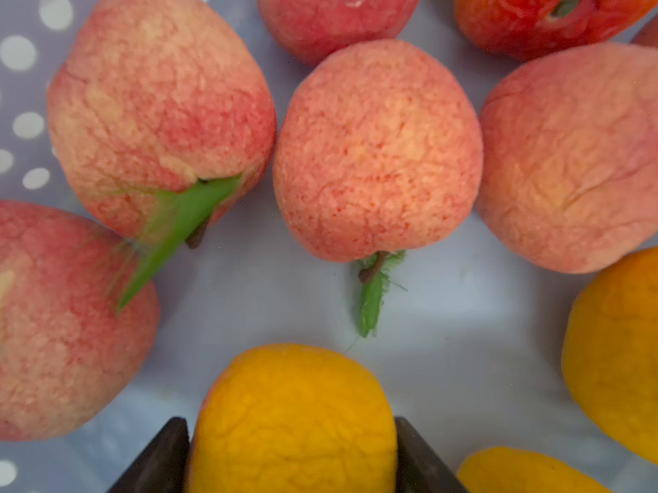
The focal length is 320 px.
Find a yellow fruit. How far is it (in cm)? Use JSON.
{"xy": [292, 454], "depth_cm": 7.1}
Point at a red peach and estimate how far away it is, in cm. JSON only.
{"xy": [612, 126], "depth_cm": 7.2}
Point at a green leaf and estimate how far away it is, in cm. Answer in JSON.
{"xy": [185, 207], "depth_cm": 8.2}
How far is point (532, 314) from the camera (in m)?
0.123
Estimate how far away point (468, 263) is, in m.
0.125
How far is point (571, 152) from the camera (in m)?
0.076
